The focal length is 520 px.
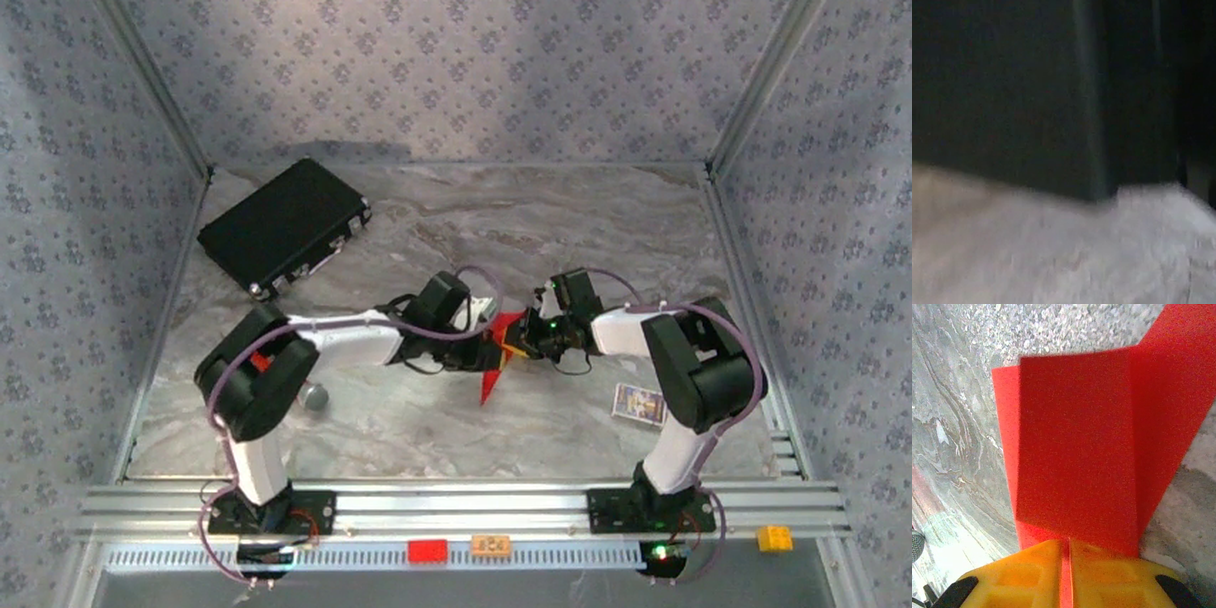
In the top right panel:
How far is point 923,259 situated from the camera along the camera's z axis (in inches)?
5.18

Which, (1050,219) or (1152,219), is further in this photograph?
(1152,219)

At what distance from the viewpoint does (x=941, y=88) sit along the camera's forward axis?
0.076 meters

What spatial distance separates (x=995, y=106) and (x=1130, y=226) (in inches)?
5.61

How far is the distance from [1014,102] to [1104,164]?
0.017m

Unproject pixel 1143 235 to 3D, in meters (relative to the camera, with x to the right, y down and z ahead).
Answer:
(0.033, 0.035, 0.217)

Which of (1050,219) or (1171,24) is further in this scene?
(1050,219)

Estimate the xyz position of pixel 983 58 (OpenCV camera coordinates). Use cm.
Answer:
(-1.2, -1.3, 7.5)

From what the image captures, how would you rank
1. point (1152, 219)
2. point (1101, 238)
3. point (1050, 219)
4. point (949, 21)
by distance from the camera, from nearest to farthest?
1. point (949, 21)
2. point (1050, 219)
3. point (1101, 238)
4. point (1152, 219)

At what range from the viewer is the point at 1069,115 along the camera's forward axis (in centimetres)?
7.8

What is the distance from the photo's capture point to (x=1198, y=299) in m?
0.260

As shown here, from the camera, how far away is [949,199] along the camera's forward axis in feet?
0.454

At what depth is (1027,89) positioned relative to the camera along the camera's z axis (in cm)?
7.7

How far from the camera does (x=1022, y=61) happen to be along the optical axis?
2.98 inches

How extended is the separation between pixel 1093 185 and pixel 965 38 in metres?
0.029

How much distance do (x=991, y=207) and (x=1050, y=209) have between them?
1.06 inches

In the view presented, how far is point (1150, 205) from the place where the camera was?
22.1cm

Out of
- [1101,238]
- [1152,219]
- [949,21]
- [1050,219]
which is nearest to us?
[949,21]

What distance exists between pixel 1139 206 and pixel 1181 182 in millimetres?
123

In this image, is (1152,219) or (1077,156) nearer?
(1077,156)

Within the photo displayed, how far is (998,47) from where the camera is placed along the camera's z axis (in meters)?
0.075

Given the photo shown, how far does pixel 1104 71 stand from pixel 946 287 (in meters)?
0.084

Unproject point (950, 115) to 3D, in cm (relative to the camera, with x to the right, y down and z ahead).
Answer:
(-1.7, -0.5, 7.7)
